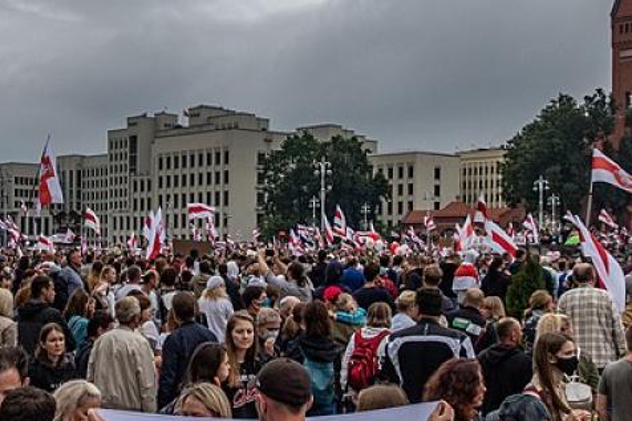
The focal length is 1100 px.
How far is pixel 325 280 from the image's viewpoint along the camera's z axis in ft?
67.0

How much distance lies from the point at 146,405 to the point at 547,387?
318cm

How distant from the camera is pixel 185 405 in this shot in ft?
19.0

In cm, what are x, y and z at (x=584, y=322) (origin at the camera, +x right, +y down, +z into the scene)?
(250, 104, 1071)

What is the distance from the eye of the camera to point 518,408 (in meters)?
5.01

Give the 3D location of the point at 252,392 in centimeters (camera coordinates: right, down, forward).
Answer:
(-45, 128, 779)

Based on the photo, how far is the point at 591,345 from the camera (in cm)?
1069

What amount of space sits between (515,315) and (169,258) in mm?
6567

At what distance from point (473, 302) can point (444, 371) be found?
6553 mm

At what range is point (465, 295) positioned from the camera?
12138 millimetres

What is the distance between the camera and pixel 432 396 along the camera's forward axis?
554cm

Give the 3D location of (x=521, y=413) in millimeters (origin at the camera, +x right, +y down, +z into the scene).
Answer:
(889, 889, 4991)

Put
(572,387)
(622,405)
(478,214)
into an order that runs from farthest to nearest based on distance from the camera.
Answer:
(478,214) → (622,405) → (572,387)

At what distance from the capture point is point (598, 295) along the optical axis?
426 inches

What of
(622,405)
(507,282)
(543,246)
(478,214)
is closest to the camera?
(622,405)

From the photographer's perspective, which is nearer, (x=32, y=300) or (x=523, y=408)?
(x=523, y=408)

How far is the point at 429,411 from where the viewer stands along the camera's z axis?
5.26m

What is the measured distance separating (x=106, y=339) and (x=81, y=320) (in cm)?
259

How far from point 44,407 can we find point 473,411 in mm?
2168

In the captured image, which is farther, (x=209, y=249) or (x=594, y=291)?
(x=209, y=249)

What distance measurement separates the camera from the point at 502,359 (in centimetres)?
856

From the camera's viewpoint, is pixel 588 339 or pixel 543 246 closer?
pixel 588 339

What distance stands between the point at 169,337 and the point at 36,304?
2.61 metres
